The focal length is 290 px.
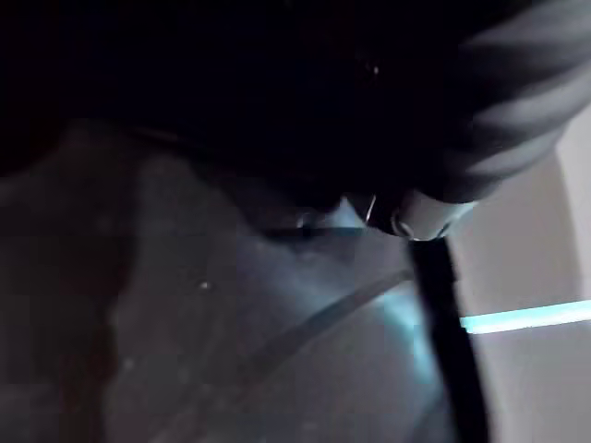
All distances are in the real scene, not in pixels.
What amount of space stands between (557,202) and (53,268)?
0.67m

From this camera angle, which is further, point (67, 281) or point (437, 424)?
point (437, 424)

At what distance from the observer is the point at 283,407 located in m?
0.09

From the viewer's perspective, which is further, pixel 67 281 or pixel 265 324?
pixel 265 324

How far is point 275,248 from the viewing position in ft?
0.35

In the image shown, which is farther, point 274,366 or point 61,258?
point 274,366

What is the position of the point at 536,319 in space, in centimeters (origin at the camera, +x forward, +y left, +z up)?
(51.9, -41.7, -14.4)

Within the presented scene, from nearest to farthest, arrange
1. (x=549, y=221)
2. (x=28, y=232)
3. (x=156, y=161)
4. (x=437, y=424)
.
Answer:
(x=28, y=232) < (x=156, y=161) < (x=437, y=424) < (x=549, y=221)

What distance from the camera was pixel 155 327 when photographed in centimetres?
7.4

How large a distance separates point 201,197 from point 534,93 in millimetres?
84

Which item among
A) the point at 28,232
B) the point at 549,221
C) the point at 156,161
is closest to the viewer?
the point at 28,232

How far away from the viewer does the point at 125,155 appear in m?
0.08

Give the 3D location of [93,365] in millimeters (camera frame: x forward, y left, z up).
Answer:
(63, 46, -27)

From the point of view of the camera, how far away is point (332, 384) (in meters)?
0.11

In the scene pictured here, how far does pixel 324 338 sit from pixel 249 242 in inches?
1.88

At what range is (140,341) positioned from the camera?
0.233 ft

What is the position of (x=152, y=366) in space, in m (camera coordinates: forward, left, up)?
(0.071, 0.037, -0.031)

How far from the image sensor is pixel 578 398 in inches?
19.39

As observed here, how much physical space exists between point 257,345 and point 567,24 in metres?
0.12

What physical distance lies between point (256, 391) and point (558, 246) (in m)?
0.62

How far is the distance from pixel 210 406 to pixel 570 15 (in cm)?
13.0

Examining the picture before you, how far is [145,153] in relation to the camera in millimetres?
79

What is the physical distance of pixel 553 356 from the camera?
50.9 cm
